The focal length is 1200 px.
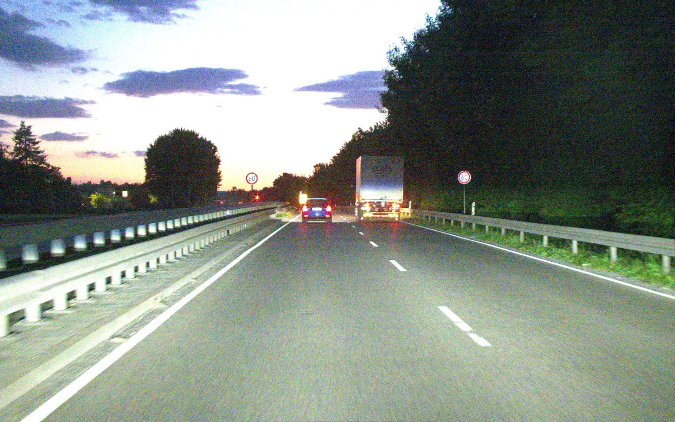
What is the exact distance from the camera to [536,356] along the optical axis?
1177cm

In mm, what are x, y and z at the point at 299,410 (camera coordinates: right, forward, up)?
(-258, 8659, -1457)

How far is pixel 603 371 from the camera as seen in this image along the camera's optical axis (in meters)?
10.7

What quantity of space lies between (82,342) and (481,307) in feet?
22.9

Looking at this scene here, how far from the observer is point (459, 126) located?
51.6 metres

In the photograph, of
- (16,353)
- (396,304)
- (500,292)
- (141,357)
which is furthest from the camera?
(500,292)

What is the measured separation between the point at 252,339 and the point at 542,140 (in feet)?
106

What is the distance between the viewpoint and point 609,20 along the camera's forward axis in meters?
25.0

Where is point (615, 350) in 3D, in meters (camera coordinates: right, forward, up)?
(2.83, 12.18, -1.44)

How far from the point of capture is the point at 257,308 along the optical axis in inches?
652

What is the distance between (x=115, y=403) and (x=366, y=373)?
246cm

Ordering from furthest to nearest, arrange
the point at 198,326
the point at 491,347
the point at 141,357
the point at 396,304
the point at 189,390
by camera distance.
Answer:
the point at 396,304
the point at 198,326
the point at 491,347
the point at 141,357
the point at 189,390

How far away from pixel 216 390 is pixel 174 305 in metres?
7.39

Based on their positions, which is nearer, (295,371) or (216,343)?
(295,371)

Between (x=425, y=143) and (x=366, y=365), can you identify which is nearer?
(x=366, y=365)

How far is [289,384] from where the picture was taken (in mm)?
9888

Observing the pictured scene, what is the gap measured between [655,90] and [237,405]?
2001 centimetres

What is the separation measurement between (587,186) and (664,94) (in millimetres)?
17366

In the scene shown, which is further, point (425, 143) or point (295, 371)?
point (425, 143)

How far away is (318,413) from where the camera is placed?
8.59 meters

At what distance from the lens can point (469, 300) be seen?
18.1 metres

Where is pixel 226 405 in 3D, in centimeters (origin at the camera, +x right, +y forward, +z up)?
(-81, 897, -147)

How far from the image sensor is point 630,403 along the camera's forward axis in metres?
9.11
